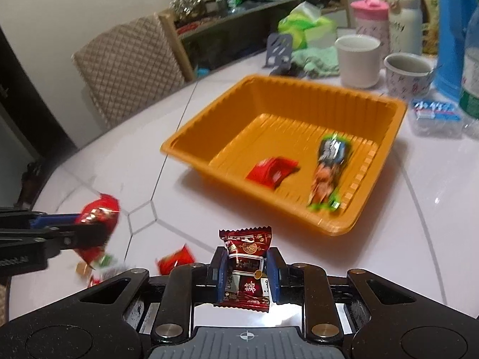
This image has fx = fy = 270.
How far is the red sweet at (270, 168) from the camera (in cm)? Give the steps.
True size ≈ 3.6 cm
Opposite edges: (262, 160), (281, 180)
Size in the image = √((281 - 262)² + (180 - 160)²) = 28 px
Distance from the camera = focal length · true size / size in the image = 270 · 3.6 / 28 = 34.7 cm
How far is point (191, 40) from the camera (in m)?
1.246
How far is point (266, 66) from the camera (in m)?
0.513
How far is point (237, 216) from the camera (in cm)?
33.6
